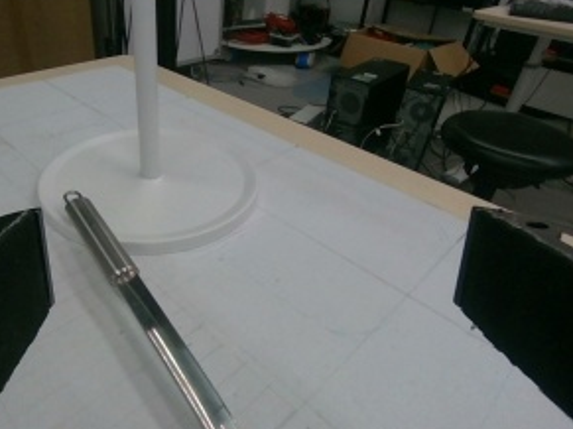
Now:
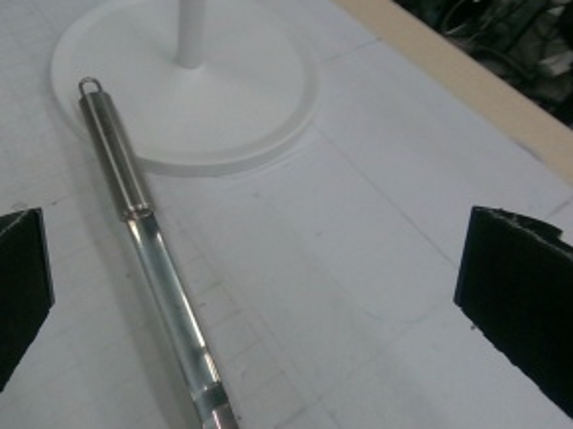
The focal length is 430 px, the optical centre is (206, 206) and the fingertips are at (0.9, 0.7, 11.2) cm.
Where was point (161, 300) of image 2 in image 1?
[157, 339]
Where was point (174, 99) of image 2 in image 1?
[142, 200]
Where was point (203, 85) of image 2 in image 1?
[165, 189]
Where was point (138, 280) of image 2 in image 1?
[131, 333]
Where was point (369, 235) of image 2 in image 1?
[320, 275]
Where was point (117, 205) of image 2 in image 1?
[105, 273]
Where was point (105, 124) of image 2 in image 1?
[88, 218]
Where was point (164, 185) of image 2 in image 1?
[143, 263]
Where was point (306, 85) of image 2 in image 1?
[246, 180]
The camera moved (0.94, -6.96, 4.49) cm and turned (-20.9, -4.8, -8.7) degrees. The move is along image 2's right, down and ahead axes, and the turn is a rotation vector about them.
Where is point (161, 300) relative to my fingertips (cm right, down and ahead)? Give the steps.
Match in image 1: (157, 339)
Lens distortion: small
With the camera's turn undone = (157, 339) rotated by (20.9, 4.8, 8.7) degrees = (188, 172)
Parallax in y = 172 − 300 = -128 px
Pixels from centre = 172 − 206 = -34 px
Depth = (focal length × move down − pixels from centre × move ahead) ÷ parallax = (430 × (-6.96) − (-34) × 4.49) ÷ (-128) = (-2992.8 − (-152.66)) ÷ (-128) = -2840.14 ÷ (-128) = 22.2 cm
Right of the camera = (x − centre x) × depth ÷ focal length = (161 − 206) × 22.2 ÷ 430 = -2.3 cm
Down from the camera = (y − centre y) × depth ÷ focal length = (300 − 206) × 22.2 ÷ 430 = 4.9 cm
From the fingertips = (right, down, depth) − fingertips = (-2.3, 4.9, 22.2) − (0.9, 0.7, 11.2) = (-3.2, 4.2, 11.0) cm
Would closing now pinch that exact spot? no
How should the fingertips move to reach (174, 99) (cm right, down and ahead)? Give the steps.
Match in image 1: (142, 200)
Lens distortion: small
With the camera's turn undone = (142, 200) rotated by (20.9, 4.8, 8.7) degrees = (189, 28)
Parallax in y = 28 − 99 = -71 px
Pixels from centre = 28 − 206 = -178 px
Depth = (focal length × move down − pixels from centre × move ahead) ÷ parallax = (430 × (-6.96) − (-178) × 4.49) ÷ (-71) = (-2992.8 − (-799.22)) ÷ (-71) = -2193.58 ÷ (-71) = 30.9 cm
Right of the camera = (x − centre x) × depth ÷ focal length = (174 − 206) × 30.9 ÷ 430 = -2.3 cm
Down from the camera = (y − centre y) × depth ÷ focal length = (99 − 206) × 30.9 ÷ 430 = -7.7 cm
From the fingertips = (right, down, depth) − fingertips = (-2.3, -7.7, 30.9) − (0.9, 0.7, 11.2) = (-3.2, -8.4, 19.7) cm
Would closing now pinch that exact spot? no
